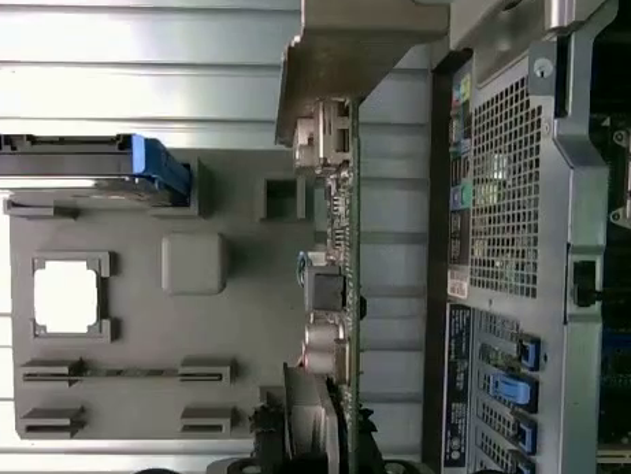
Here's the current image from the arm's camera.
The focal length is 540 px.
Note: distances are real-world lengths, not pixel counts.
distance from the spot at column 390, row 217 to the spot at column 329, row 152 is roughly 27.3 centimetres
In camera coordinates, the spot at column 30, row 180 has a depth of 23.1 centimetres.
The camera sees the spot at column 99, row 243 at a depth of 37.4 centimetres.
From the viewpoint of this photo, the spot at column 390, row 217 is 39.7 centimetres away.
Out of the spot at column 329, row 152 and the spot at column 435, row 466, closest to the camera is the spot at column 329, row 152.
